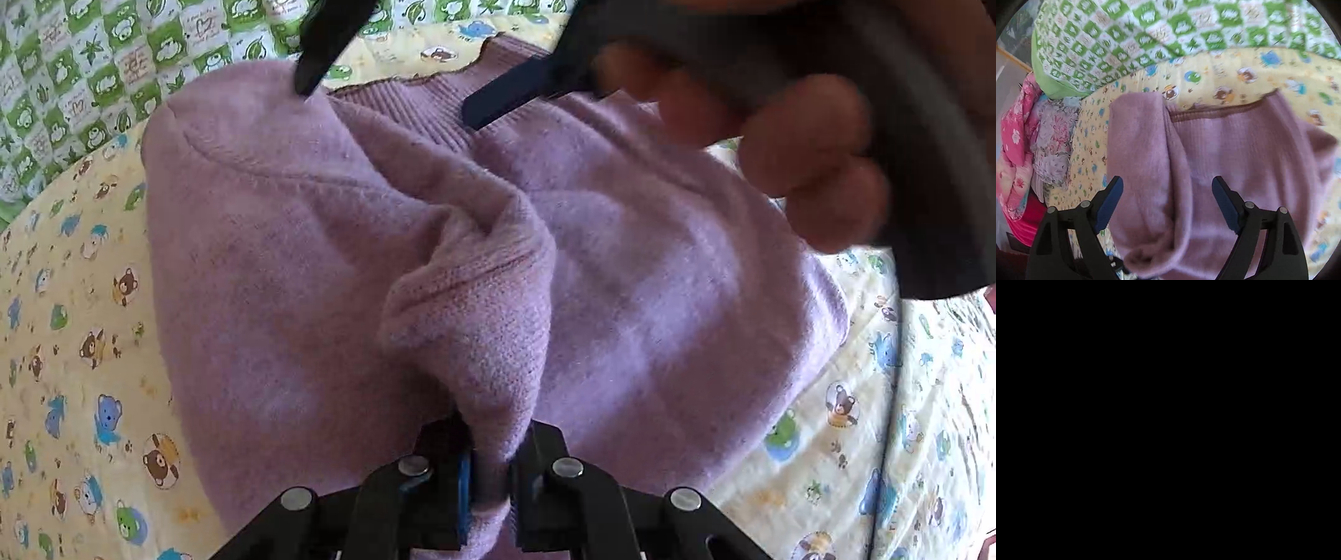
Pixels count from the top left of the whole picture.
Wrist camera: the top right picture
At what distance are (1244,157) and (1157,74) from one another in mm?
214

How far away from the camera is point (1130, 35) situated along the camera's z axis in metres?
0.182

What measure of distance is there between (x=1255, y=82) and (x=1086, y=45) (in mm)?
349

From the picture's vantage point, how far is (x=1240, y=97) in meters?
0.155

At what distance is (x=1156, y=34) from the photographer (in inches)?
6.91

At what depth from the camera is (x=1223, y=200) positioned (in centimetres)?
8.7

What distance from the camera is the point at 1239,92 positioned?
0.516ft

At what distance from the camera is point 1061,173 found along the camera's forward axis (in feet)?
1.520

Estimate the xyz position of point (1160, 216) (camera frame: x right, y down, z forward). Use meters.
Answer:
(-0.009, 0.093, 0.148)

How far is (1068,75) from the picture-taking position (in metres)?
0.310

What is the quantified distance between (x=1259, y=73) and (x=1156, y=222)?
0.816 ft

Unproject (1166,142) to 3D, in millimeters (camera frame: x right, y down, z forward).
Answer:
(0, 1, 171)

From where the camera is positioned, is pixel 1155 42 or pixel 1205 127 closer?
pixel 1205 127

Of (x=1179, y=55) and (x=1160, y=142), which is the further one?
(x=1179, y=55)

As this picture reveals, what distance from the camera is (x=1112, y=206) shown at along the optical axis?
0.086 metres

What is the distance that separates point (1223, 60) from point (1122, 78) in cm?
25.9

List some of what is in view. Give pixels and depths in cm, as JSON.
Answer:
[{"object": "yellow sheet", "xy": [1222, 77], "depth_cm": 17.3}]

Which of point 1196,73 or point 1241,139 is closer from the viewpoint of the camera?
point 1241,139
